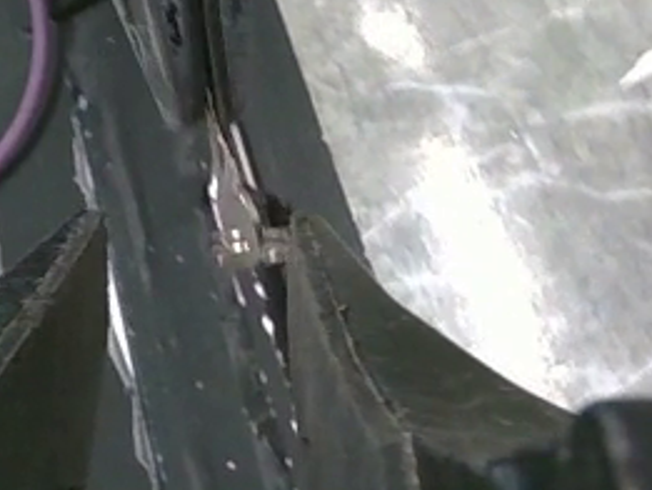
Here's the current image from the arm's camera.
depth reading for the point at (x=460, y=336): 13.1 inches
the point at (x=418, y=391) camera distance: 3.3 inches
the point at (x=490, y=31) depth value: 13.7 inches
distance the point at (x=261, y=348) to the point at (x=460, y=336): 2.9 inches
depth to the point at (x=493, y=348): 12.9 inches
